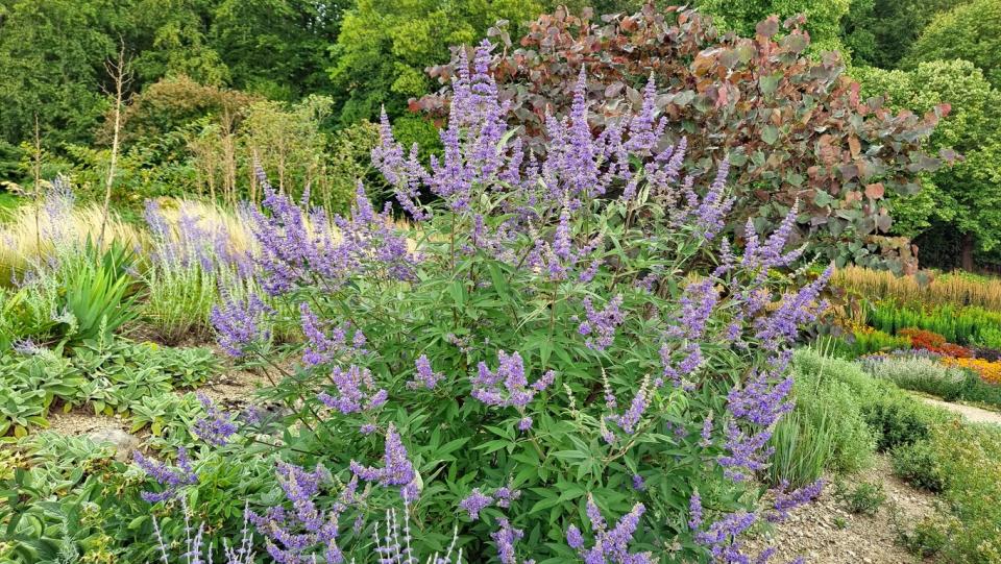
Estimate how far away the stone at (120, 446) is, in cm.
411.7
